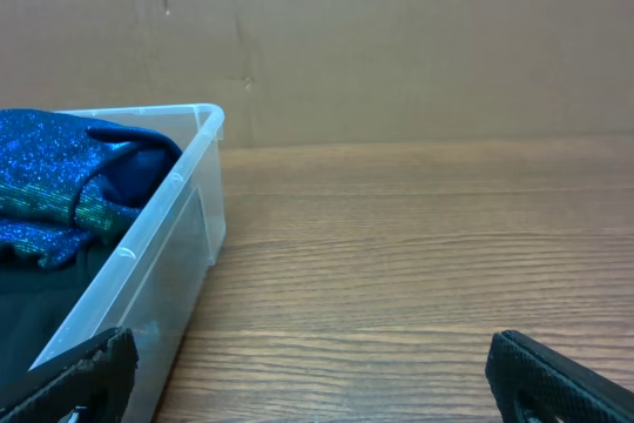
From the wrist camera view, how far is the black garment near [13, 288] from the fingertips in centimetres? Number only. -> 20.6
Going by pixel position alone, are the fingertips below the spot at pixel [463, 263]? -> yes
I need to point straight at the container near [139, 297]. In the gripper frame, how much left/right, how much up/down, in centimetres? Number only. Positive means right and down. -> (-9.5, 5.9)
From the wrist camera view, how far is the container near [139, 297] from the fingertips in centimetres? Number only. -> 14.8
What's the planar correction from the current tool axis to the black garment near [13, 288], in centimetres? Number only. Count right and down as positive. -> (-16.9, 5.8)
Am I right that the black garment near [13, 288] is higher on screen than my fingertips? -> yes
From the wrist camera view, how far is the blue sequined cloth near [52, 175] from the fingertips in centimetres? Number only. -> 22.0
